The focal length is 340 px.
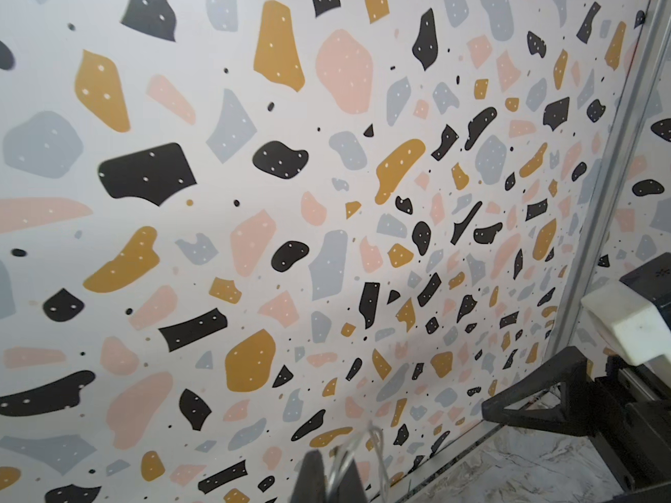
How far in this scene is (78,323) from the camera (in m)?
0.236

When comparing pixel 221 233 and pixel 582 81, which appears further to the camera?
pixel 582 81

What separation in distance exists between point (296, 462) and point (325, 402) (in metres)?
0.082

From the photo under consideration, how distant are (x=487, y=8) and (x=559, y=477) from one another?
64.4 cm

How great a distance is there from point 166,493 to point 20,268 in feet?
0.778

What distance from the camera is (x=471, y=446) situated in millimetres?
605

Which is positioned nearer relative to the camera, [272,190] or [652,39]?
[272,190]

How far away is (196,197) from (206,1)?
11.8 cm

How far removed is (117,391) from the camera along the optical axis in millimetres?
265

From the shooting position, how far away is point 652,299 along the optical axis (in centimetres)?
15.7

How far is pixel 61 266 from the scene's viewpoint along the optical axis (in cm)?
22.2

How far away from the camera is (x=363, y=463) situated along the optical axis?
0.502m

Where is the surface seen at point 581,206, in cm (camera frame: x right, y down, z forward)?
(42.7, -7.2, 60.7)

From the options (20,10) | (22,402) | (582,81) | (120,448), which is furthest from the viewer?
(582,81)

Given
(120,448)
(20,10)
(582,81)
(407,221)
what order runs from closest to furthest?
(20,10) → (120,448) → (407,221) → (582,81)

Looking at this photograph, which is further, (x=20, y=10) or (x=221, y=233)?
(x=221, y=233)

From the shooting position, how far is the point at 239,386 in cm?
33.3

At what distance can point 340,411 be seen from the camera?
43.5 centimetres

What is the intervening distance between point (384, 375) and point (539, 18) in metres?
0.449

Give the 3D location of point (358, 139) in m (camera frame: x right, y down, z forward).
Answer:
(0.021, -0.097, 0.328)

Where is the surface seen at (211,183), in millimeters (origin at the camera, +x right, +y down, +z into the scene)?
(-93, -47, 263)

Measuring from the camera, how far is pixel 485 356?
2.041 ft

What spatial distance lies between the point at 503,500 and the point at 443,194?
0.460m
